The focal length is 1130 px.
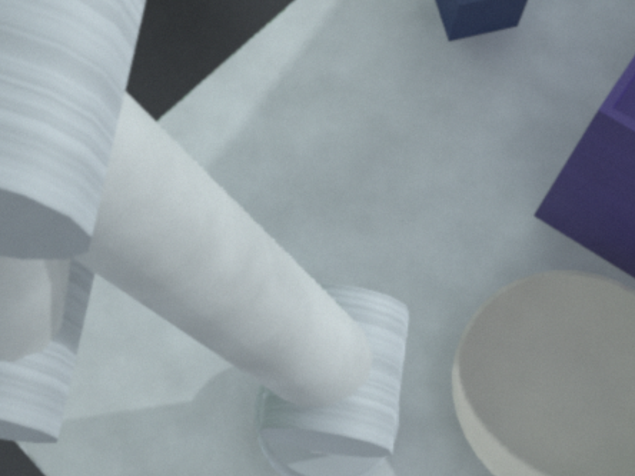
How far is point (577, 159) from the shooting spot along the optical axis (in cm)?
67.8

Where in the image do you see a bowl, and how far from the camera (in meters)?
(575,392), 0.738 meters

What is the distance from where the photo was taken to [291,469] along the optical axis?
68.7cm

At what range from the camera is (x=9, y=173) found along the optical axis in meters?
0.273

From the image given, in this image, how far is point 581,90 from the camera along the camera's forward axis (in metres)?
0.810

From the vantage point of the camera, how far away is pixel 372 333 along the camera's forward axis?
562mm

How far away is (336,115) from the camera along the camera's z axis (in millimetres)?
800

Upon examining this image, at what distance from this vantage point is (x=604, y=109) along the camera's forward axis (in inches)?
24.34

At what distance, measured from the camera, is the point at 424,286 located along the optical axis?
2.498 ft
